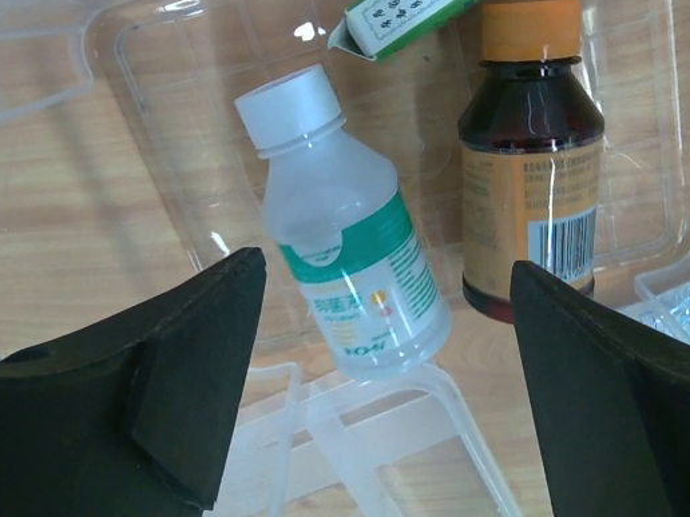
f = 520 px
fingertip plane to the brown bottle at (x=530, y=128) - 3 cm
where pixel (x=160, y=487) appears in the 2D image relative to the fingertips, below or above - below
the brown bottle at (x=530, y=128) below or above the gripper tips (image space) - above
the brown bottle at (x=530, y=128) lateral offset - right by 4 cm
